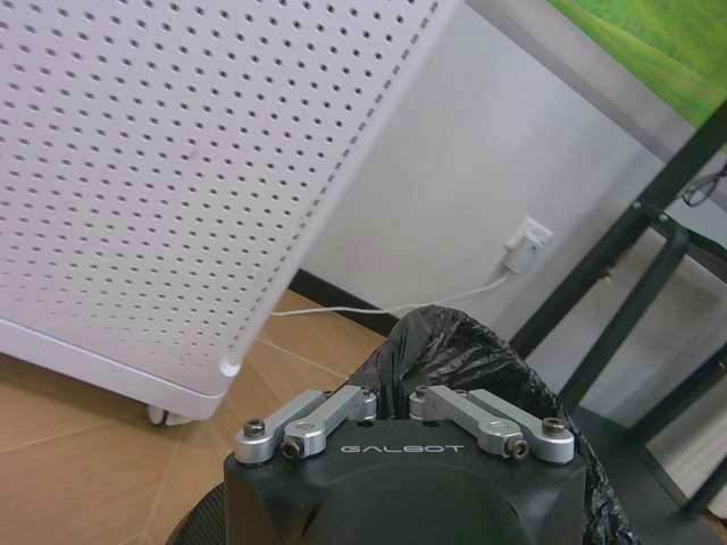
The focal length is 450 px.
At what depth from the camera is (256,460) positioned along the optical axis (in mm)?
146

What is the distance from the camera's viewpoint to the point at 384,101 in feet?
1.32

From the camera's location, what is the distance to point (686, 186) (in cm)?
87.9

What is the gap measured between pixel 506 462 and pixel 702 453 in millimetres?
1454

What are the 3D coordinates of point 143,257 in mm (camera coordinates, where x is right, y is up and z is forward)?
(-219, 22, 442)

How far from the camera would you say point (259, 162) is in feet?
1.35

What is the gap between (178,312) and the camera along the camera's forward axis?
47.5cm

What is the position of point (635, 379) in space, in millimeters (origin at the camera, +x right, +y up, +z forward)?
(787, -292, 1300)

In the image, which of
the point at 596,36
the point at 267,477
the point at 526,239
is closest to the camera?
the point at 267,477

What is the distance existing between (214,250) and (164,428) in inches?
11.24

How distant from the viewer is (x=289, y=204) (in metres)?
0.43

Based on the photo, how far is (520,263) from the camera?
1050 millimetres

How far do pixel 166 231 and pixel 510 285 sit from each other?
2.899 ft

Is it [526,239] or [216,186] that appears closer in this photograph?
[216,186]

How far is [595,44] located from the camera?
87.6 centimetres

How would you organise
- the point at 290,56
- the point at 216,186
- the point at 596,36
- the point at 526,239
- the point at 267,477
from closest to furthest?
the point at 267,477 → the point at 290,56 → the point at 216,186 → the point at 596,36 → the point at 526,239

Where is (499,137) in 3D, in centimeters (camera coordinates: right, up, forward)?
(28.3, 30.0, 94.7)

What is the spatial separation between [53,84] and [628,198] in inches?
43.10

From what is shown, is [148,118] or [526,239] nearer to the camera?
[148,118]

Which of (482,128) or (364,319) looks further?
(364,319)

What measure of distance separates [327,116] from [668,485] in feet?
4.28

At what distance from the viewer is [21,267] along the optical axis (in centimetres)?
43.5

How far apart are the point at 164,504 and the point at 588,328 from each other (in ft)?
3.57
